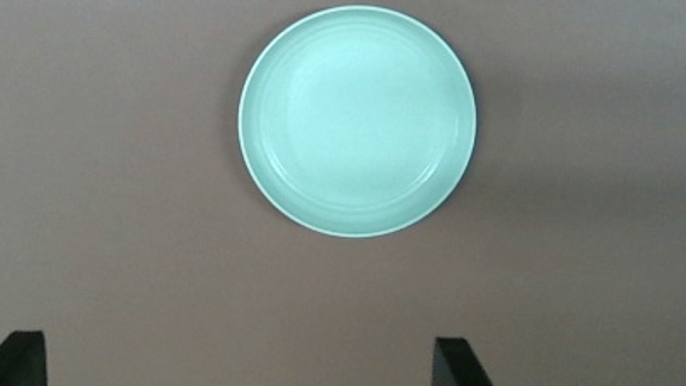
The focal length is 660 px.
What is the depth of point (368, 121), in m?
0.574
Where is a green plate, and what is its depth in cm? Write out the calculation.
Location: (358, 122)
Edge pixels: (237, 121), (476, 121)
Apparent span = 476 − 237 = 239 px
Real span ≈ 20.0 cm
Distance from the camera = focal length × real span ÷ apparent span = 660 × 20.0 ÷ 239 = 55.2 cm
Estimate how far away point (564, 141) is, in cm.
57.1
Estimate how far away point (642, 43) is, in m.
0.552
